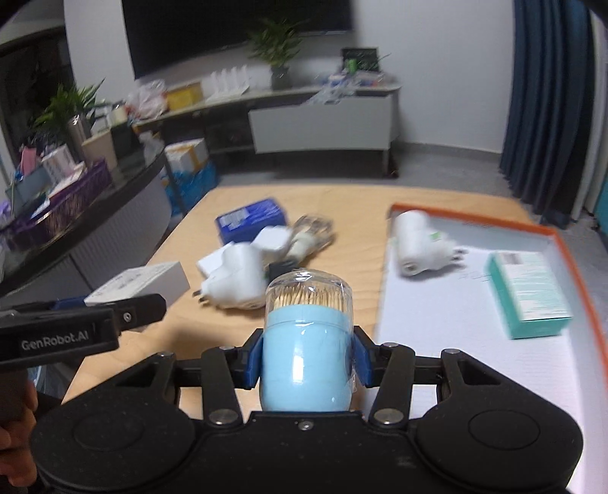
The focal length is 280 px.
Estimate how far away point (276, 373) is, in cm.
10.3
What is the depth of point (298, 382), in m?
0.099
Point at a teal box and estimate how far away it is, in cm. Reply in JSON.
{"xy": [528, 293], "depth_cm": 21.5}
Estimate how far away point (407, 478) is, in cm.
3.8
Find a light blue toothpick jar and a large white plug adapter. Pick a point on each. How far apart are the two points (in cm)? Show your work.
Light blue toothpick jar: at (306, 357), depth: about 10.4 cm
Large white plug adapter: at (236, 279), depth: about 25.3 cm
Difference across the image: about 6.8 cm
Depth difference = 25.3 - 10.4 = 14.9 cm
Distance = sqrt(difference across the image^2 + depth difference^2) = sqrt(6.8^2 + 14.9^2) = 16.4 cm
